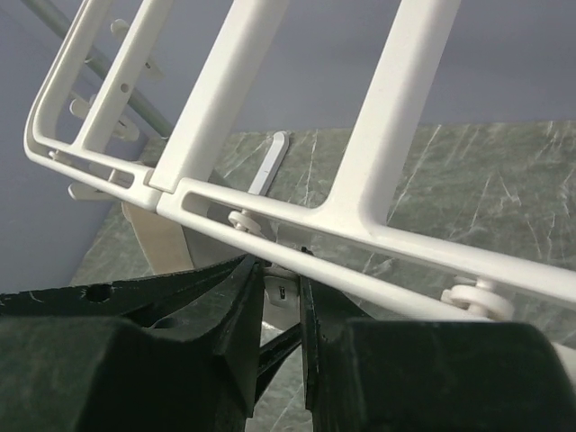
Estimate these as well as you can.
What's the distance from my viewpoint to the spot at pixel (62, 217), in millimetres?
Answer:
840
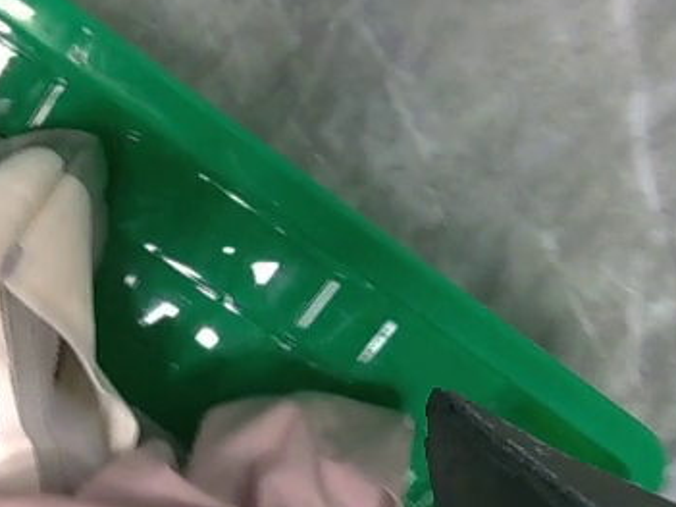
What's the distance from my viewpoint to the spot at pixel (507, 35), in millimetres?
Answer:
238
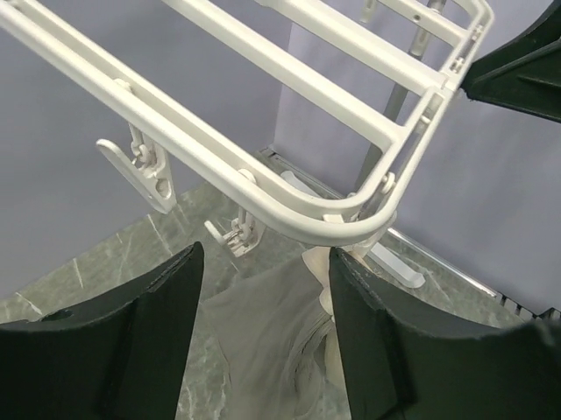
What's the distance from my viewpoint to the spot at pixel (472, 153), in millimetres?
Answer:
609
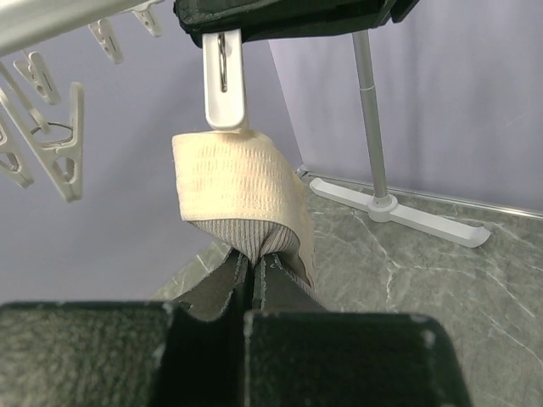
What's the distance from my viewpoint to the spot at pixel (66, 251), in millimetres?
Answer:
538
